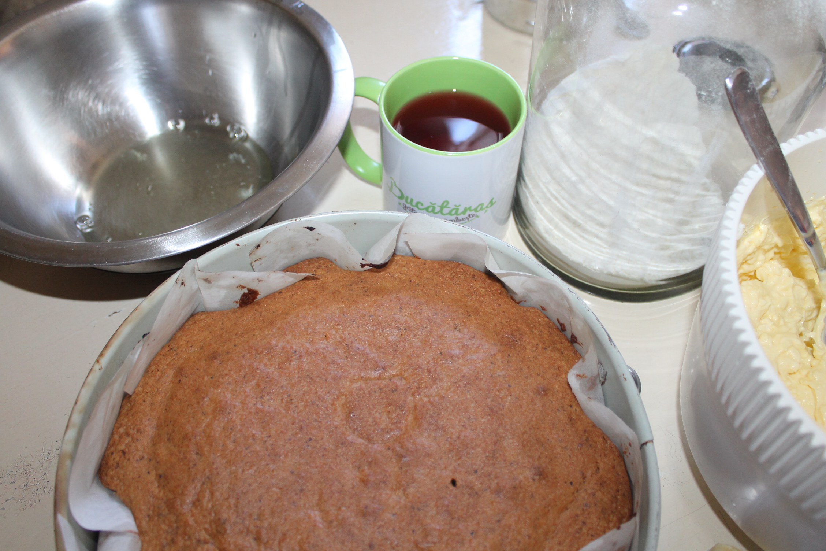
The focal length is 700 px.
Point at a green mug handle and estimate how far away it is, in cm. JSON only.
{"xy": [350, 139], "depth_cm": 44.7}
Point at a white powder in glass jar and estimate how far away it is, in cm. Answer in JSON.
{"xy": [621, 169], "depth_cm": 37.3}
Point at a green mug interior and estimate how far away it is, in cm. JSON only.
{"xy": [453, 80], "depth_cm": 41.7}
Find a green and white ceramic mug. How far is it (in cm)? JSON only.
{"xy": [438, 169], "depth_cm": 37.2}
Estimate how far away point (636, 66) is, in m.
0.376
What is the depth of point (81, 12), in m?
0.499
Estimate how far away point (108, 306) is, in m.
0.437
